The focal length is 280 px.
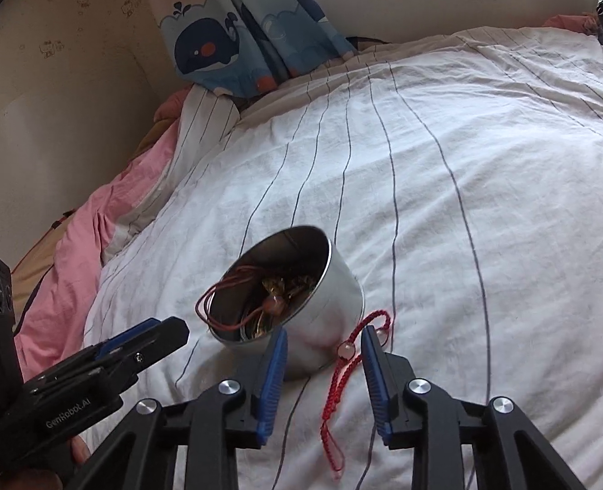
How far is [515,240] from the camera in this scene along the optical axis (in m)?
0.137

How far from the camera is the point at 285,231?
0.210m

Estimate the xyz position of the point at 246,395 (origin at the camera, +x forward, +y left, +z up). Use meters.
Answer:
(0.076, 0.018, -0.046)

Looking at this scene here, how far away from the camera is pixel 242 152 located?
593mm

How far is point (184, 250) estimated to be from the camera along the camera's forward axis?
0.319 metres

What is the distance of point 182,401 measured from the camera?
166mm

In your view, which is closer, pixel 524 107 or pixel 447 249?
pixel 447 249

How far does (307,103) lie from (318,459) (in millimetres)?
706

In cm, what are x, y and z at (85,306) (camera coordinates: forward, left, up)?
(35.4, 36.4, -9.1)

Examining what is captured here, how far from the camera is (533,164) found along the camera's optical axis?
0.559ft

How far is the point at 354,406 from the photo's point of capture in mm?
126

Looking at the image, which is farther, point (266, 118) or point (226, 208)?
point (266, 118)

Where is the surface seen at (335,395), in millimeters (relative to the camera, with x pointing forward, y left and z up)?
(135, -18, -82)

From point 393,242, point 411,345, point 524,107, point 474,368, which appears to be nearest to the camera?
point 474,368

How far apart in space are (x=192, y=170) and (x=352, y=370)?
63.1 centimetres

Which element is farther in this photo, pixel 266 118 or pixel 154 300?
pixel 266 118

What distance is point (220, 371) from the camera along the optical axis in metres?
0.180

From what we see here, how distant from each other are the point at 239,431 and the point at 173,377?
6.31 inches

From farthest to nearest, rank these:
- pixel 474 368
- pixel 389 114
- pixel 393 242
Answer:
1. pixel 389 114
2. pixel 393 242
3. pixel 474 368

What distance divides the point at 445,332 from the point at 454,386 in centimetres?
3.0

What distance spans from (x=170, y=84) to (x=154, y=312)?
1.138m

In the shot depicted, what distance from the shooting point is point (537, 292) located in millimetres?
107

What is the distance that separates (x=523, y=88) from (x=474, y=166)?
0.319 metres
